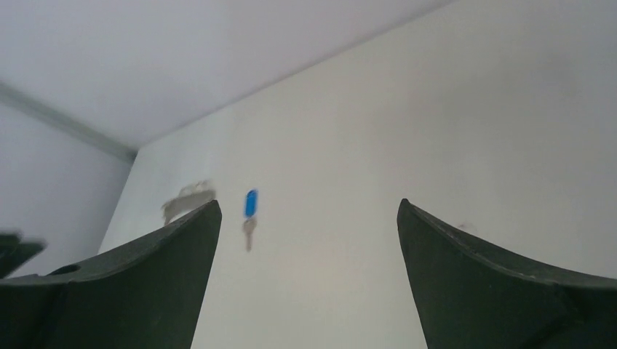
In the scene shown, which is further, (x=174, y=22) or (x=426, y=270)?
(x=174, y=22)

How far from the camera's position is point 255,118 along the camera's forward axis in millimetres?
615

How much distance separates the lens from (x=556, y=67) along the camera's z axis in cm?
32.5

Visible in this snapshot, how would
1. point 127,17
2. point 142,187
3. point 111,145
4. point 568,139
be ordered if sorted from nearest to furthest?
1. point 568,139
2. point 127,17
3. point 142,187
4. point 111,145

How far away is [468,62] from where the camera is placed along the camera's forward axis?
0.39 meters

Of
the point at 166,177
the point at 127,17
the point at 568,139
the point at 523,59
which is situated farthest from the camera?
the point at 166,177

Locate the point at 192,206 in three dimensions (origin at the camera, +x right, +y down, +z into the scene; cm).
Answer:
(-22.9, 6.2, 60.5)

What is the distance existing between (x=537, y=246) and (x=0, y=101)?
1.02 metres

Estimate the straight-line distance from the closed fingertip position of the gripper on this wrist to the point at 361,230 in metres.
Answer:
0.24

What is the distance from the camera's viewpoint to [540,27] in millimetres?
356

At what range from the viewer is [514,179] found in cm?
30.1

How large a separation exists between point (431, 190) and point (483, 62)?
0.570 ft

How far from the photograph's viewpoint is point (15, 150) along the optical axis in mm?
715

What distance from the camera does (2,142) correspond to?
2.298ft

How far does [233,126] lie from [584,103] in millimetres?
547

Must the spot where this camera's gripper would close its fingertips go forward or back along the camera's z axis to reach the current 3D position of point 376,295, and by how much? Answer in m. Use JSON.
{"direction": "forward", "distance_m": 0.178}

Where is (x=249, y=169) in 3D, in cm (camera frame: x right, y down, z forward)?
(-10.8, -1.0, 55.3)

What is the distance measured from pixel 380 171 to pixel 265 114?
0.29 m

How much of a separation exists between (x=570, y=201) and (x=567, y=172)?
28 millimetres

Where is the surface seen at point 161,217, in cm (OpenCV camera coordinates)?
(-31.5, 8.9, 65.6)

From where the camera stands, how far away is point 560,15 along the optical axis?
34.8 cm

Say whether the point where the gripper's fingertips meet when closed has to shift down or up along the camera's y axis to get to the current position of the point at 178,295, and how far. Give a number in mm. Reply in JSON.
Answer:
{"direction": "down", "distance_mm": 23}

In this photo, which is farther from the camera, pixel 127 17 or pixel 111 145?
pixel 111 145

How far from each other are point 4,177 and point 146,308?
0.88m

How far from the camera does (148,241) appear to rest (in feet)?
0.32

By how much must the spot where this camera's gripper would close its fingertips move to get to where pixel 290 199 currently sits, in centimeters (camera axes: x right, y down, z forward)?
(-2.8, 2.0, 31.3)

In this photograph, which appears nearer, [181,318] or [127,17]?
[181,318]
